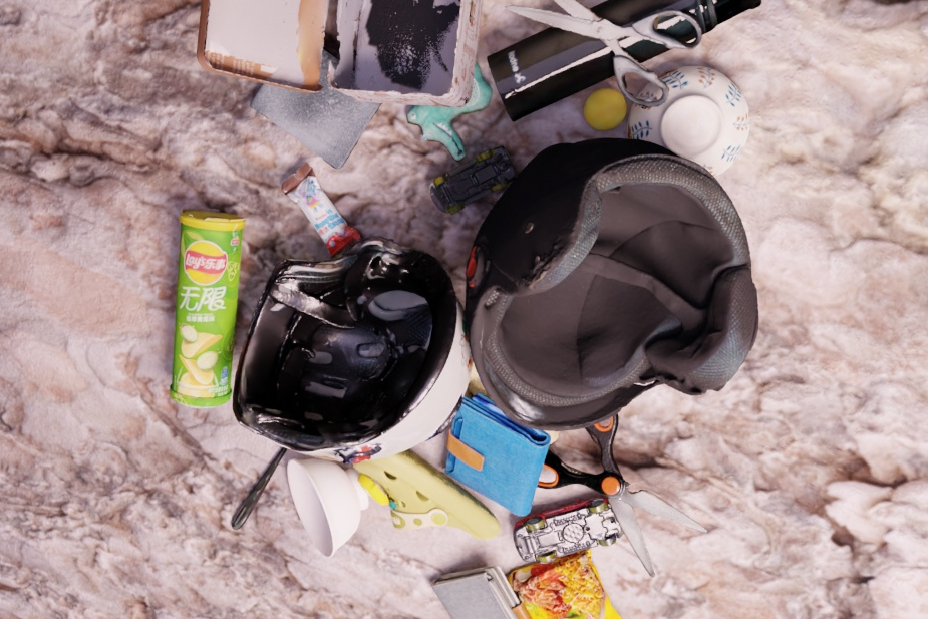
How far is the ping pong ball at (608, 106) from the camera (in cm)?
89.4
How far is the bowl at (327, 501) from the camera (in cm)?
104.8
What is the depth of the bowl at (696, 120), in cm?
87.1
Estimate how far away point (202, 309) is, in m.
0.994
